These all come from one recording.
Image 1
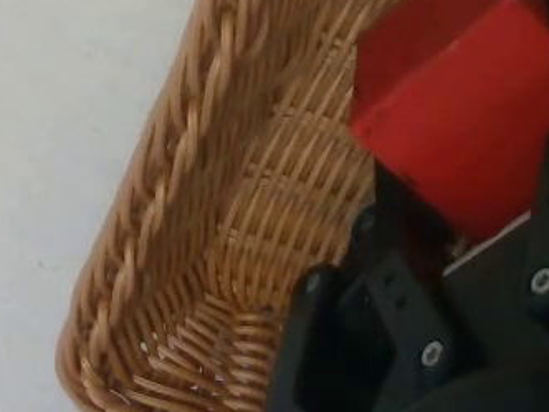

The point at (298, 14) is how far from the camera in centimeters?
28 cm
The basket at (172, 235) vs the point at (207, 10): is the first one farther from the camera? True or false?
True
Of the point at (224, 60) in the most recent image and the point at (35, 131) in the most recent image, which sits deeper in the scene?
The point at (35, 131) in the most recent image
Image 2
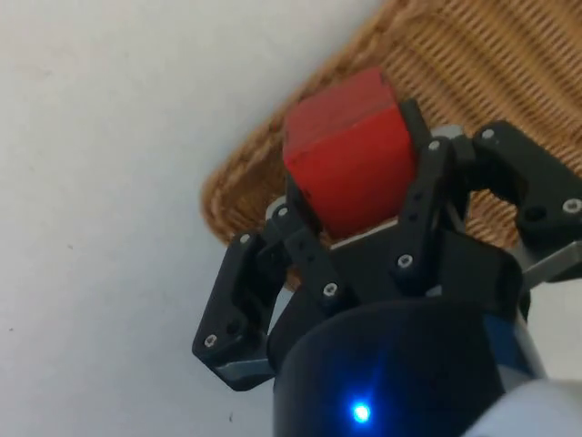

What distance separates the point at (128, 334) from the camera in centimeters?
48 cm
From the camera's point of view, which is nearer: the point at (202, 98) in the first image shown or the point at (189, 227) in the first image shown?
The point at (202, 98) in the first image shown
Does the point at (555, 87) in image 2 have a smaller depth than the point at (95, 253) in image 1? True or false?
False
